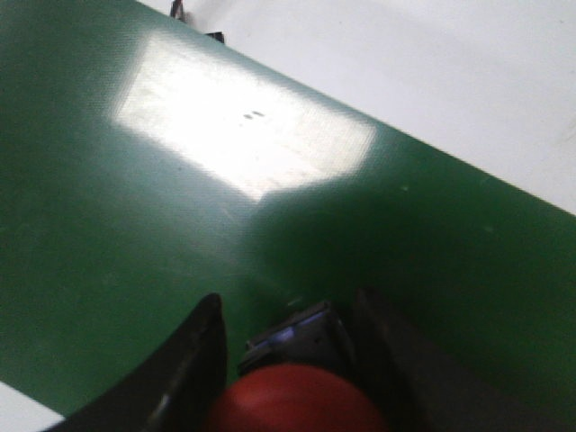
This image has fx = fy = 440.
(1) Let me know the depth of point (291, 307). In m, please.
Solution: about 0.157 m
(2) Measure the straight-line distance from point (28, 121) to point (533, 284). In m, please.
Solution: about 0.188 m
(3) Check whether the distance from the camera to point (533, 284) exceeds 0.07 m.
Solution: yes
